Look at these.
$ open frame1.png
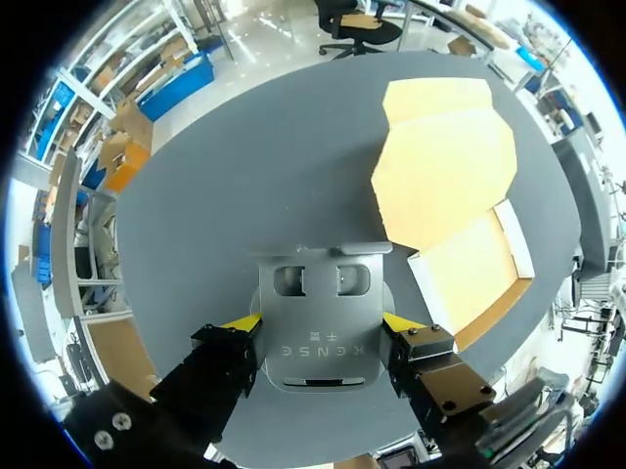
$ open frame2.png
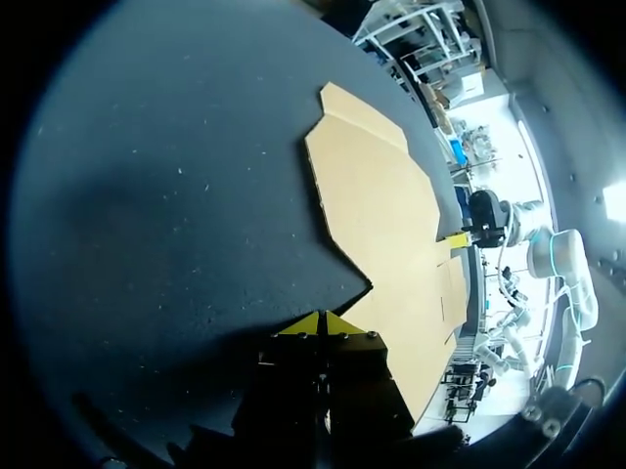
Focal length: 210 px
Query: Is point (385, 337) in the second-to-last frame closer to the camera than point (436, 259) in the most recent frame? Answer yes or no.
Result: yes
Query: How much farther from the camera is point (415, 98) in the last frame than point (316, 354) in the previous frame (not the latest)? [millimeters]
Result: 961 mm
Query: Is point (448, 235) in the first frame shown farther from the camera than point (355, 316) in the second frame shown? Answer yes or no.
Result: yes
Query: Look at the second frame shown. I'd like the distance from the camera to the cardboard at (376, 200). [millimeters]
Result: 171 mm
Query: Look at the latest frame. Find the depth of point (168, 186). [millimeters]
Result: 64 mm
